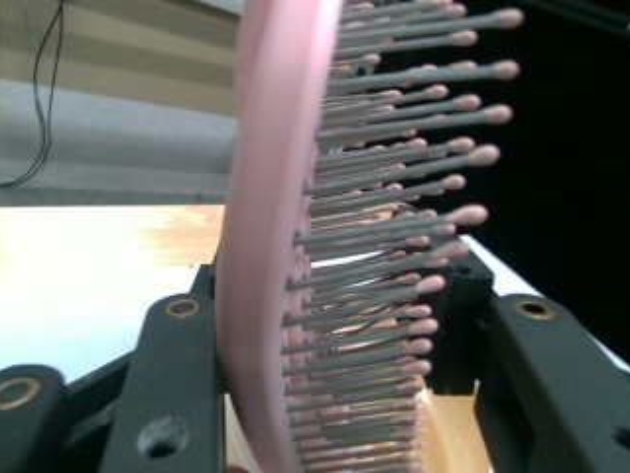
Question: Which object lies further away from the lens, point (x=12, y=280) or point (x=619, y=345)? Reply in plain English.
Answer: The more distant is point (x=619, y=345).

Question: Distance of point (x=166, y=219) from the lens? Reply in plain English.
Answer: I'd say 36.6 cm.

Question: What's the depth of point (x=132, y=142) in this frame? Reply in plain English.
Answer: Looks like 182.6 cm.

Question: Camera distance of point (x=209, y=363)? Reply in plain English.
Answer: Close to 6.1 cm.

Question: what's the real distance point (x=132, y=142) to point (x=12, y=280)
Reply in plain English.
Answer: Roughly 176.0 cm.

